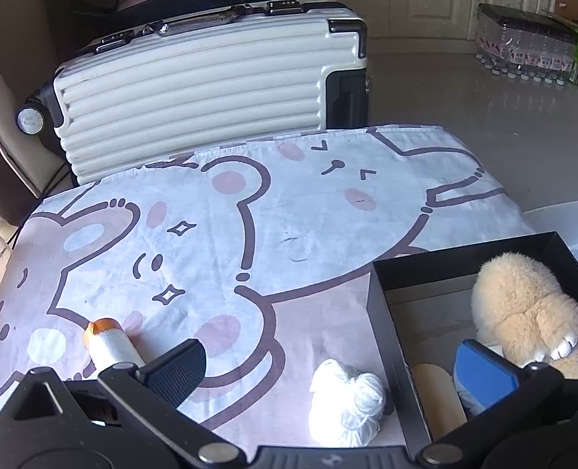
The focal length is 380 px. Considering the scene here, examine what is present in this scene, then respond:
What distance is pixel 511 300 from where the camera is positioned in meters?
0.266

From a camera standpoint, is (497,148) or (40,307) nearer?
(40,307)

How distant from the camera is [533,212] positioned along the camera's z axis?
506mm

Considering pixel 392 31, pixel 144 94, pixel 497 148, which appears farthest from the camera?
pixel 392 31

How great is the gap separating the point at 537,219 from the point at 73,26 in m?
0.958

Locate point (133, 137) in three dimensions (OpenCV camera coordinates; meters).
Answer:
(-0.236, -0.147, 0.530)

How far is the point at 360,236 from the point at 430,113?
2.359 feet

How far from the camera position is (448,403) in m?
0.251

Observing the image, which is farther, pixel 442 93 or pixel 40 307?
pixel 442 93

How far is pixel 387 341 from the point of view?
0.923 ft

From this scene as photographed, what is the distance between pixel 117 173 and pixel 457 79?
43.85 inches

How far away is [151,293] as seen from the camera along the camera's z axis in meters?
0.391

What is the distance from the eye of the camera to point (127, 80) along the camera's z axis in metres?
0.466

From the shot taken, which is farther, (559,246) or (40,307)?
(40,307)

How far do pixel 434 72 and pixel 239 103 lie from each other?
941 millimetres

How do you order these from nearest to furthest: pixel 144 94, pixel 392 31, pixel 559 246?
pixel 559 246 < pixel 144 94 < pixel 392 31

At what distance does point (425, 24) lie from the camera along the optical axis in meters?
1.233

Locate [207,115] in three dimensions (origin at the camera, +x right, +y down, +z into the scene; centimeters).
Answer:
(-12.1, -17.4, 53.0)

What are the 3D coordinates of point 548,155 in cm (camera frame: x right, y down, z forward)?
(66.7, -21.9, 81.0)

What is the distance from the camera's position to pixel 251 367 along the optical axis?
0.321 meters

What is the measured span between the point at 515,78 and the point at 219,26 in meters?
1.201

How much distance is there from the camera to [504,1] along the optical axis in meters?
1.151

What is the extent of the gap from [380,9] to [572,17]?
0.911m
